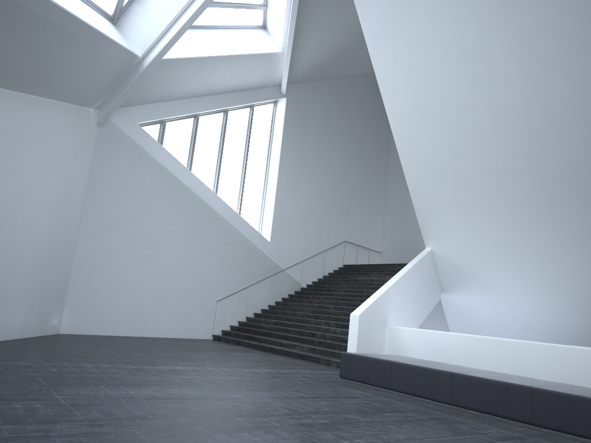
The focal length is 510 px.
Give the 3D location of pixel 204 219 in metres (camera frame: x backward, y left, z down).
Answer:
(-16.89, 3.02, -0.07)

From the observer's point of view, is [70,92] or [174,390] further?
[70,92]

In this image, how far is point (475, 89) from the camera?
1107 cm

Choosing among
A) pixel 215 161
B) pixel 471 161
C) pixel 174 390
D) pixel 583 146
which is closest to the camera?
pixel 174 390

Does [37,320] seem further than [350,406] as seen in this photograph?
Yes

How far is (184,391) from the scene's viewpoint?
21.6 ft

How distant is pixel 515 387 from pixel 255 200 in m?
14.4

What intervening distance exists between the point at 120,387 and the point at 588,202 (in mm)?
9871

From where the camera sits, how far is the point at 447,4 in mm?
10179

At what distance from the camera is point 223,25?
15.8m

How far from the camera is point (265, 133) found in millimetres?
20338

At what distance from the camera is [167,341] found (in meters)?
14.1

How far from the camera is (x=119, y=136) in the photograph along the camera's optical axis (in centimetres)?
1451

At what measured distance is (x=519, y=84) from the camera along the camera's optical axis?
402 inches

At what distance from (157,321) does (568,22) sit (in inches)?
500

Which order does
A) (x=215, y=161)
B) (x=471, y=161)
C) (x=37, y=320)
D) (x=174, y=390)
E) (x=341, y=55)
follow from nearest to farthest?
(x=174, y=390) < (x=37, y=320) < (x=471, y=161) < (x=215, y=161) < (x=341, y=55)

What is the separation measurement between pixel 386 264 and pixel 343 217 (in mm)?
3415

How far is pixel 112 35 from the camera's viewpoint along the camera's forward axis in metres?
11.1

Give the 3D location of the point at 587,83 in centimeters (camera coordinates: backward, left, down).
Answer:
(-913, -522, -247)

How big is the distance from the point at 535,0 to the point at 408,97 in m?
4.28

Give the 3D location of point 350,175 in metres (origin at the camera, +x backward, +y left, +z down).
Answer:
(-24.08, -2.57, -2.16)

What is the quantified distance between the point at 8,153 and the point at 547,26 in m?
9.96

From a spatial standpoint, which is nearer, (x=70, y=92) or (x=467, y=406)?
(x=467, y=406)
